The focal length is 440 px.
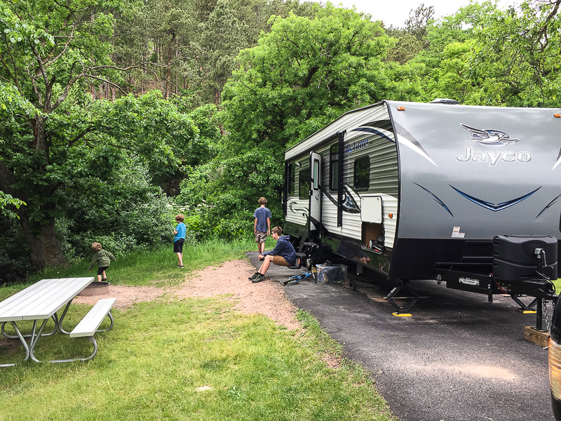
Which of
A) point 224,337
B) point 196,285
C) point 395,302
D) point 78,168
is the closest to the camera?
point 224,337

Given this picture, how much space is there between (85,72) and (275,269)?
7789mm

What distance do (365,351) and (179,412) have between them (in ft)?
6.68

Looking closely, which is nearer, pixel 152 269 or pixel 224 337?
pixel 224 337

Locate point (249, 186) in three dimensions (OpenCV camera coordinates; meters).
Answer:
(-1.31, -1.01, 18.41)

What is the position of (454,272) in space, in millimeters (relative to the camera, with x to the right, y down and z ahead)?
(2225, 796, 5633)

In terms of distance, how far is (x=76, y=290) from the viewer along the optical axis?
5.59 metres

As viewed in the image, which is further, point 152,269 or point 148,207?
point 148,207

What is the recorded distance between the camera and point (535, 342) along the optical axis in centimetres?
499

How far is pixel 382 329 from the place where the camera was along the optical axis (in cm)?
548

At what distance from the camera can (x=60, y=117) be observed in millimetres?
11172

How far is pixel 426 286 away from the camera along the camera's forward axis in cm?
849

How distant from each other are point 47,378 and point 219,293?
160 inches

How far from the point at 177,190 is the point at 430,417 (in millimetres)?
29332

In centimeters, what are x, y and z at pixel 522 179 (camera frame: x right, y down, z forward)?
(309, -40, 562)

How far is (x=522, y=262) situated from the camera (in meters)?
5.08

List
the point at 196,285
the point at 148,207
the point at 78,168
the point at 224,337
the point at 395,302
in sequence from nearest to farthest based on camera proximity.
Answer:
1. the point at 224,337
2. the point at 395,302
3. the point at 196,285
4. the point at 78,168
5. the point at 148,207

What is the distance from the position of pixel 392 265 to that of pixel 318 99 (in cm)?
1326

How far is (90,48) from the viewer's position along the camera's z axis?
1297 cm

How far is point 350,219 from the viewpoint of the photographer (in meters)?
7.42

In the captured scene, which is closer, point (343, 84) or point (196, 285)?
point (196, 285)

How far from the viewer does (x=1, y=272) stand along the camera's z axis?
13.2 metres

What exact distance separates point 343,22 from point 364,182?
13744 millimetres
